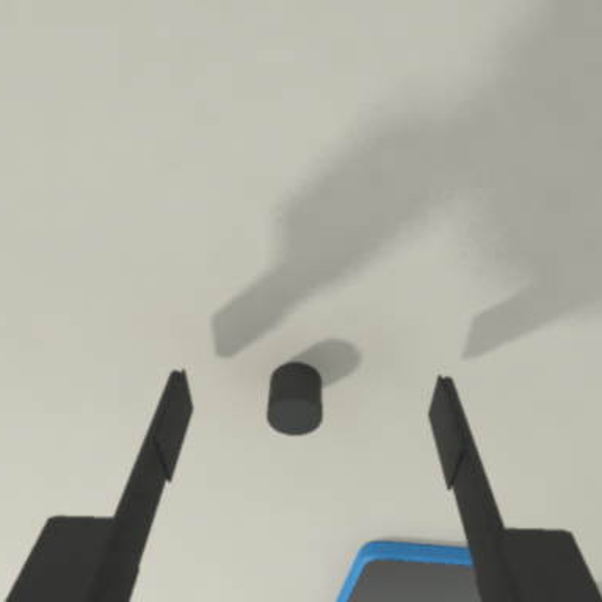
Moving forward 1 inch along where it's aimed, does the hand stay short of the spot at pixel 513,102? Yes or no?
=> No.
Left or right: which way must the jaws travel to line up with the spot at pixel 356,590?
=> The spot at pixel 356,590? right.
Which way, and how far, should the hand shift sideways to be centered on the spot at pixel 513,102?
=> Looks like 44 millimeters right.
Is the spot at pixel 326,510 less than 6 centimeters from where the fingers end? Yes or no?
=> No.
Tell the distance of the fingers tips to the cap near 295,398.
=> It measures 5 millimeters.
